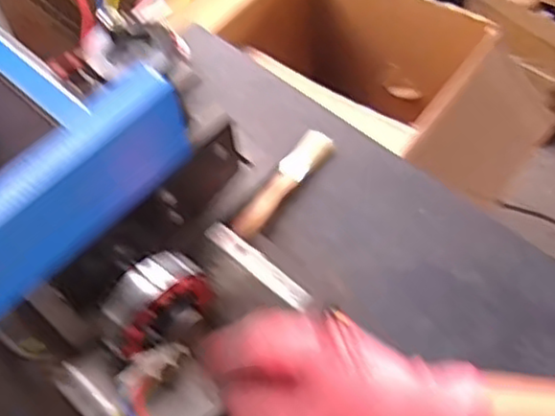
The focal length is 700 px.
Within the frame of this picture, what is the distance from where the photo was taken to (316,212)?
2.231 feet

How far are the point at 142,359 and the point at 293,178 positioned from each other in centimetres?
23.4

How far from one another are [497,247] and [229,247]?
252 millimetres

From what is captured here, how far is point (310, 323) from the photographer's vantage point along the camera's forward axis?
1.442 feet

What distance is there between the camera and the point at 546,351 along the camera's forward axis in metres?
0.594

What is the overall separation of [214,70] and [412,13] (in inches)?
24.29

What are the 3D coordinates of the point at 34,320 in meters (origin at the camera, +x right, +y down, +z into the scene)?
(-0.219, 0.101, 0.639)

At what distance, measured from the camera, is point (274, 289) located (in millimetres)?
571

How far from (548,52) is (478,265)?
0.936 m

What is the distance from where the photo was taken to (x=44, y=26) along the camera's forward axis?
4.607 feet

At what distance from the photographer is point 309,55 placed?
1387mm

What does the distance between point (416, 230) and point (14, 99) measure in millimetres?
442

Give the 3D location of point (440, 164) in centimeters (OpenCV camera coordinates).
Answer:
(34.1, -9.3, 146.6)

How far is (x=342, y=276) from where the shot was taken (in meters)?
0.633

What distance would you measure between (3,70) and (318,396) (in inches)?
9.89

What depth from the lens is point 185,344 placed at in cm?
56.8

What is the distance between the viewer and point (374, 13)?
1294 millimetres

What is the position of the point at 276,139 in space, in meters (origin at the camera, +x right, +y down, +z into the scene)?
(-0.001, -0.072, 0.728)
